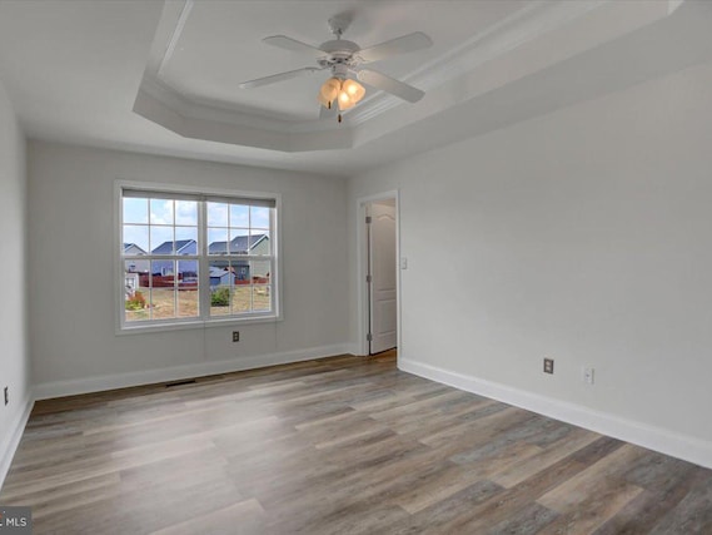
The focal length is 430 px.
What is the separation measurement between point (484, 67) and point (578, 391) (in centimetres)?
244

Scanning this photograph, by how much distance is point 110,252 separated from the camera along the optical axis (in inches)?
164

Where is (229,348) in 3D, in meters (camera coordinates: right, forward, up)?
(-1.44, 4.82, -0.93)

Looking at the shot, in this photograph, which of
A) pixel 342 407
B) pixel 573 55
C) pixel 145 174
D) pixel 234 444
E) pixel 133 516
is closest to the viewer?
pixel 133 516

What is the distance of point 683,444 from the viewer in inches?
105

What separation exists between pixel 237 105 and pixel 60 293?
7.90 feet

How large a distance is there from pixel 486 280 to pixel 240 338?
2799 millimetres

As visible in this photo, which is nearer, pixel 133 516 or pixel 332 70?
pixel 133 516

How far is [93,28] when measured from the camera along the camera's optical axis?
2.11 metres

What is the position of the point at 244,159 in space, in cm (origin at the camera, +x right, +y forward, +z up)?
(-123, 465, 118)

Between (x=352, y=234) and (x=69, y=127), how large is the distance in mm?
3255

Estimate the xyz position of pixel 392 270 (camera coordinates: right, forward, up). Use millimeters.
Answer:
(489, 5788, -35)

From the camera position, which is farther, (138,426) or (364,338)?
(364,338)

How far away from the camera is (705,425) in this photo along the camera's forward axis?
2585 mm

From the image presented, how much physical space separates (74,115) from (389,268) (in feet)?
12.6

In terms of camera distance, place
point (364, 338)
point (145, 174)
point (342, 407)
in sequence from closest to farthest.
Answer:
point (342, 407) → point (145, 174) → point (364, 338)

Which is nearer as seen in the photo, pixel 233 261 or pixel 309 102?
pixel 309 102

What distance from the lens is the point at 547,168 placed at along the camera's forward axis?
11.1ft

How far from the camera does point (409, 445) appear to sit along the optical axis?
2.86 meters

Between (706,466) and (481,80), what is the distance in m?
2.76

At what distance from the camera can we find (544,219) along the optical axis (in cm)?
343

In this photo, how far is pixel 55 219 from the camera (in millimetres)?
3897

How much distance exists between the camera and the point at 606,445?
2.86m
